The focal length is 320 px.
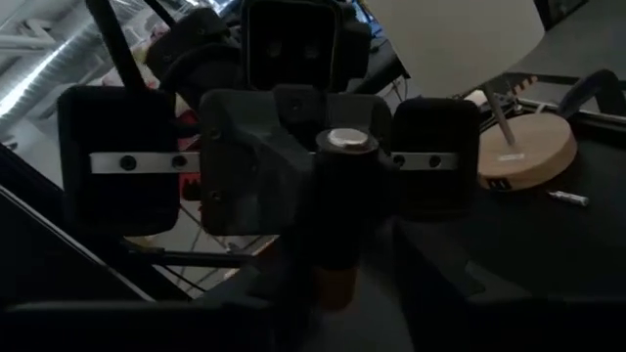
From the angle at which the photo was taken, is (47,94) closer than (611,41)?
No

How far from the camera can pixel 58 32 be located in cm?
392.7

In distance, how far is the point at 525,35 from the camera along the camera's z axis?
1.147 ft

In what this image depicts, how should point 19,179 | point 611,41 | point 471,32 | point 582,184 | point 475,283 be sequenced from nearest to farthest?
point 475,283
point 471,32
point 582,184
point 19,179
point 611,41

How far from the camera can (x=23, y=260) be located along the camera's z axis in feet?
7.344

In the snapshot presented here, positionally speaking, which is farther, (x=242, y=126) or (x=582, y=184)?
(x=582, y=184)

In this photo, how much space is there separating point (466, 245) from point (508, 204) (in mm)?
83

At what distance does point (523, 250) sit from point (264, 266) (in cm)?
39.5

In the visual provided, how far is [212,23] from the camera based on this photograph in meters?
0.210

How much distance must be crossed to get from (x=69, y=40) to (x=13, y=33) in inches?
21.27

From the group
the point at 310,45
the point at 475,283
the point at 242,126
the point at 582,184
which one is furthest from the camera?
the point at 582,184

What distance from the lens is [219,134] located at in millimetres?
126

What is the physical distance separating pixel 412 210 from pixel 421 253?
3.35 inches

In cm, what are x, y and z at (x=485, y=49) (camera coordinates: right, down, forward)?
(19.1, -14.5, 35.3)

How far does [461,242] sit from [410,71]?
0.242 metres

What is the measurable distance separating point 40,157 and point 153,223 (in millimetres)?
5881

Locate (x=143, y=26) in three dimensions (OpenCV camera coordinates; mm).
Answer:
(-2305, -2017, 4188)

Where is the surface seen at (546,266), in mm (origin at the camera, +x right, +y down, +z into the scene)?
(248, 95, 338)

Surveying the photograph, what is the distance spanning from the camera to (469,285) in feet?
0.213

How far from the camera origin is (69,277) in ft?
7.881

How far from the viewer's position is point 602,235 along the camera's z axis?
1.075 feet

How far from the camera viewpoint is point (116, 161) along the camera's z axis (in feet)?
0.432

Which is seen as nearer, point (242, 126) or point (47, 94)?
point (242, 126)
